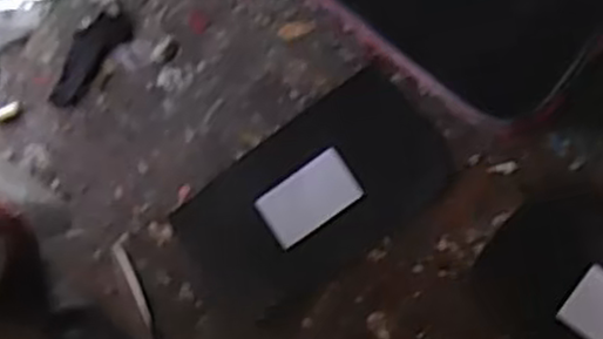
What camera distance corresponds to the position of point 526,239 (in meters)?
0.668

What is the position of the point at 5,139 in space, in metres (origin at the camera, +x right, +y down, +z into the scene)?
(-0.267, -0.026, 0.815)

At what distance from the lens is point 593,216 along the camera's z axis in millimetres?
655

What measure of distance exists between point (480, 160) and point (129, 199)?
31.1 centimetres

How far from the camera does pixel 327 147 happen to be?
2.394 ft

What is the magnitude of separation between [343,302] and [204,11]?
0.283 m

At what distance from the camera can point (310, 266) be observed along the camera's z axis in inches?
28.37

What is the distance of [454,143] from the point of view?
0.694 meters

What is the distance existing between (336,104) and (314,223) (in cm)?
10.3

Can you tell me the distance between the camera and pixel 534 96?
0.672 meters

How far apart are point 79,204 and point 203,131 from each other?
130 mm

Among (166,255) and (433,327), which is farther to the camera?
(166,255)

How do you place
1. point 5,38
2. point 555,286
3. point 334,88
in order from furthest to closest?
point 5,38 → point 334,88 → point 555,286

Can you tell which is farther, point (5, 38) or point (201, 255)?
point (5, 38)

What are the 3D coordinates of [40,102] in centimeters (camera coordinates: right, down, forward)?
(-23.3, -5.9, 80.9)

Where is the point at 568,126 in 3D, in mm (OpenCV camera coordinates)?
(213, -35, 666)

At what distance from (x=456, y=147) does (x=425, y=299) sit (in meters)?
0.128

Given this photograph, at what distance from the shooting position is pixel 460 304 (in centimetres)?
68.0

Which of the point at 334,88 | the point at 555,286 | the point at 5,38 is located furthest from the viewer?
the point at 5,38

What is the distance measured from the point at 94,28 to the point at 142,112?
89mm

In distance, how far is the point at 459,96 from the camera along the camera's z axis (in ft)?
2.281

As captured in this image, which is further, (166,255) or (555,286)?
(166,255)

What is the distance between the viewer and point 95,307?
29.92 inches
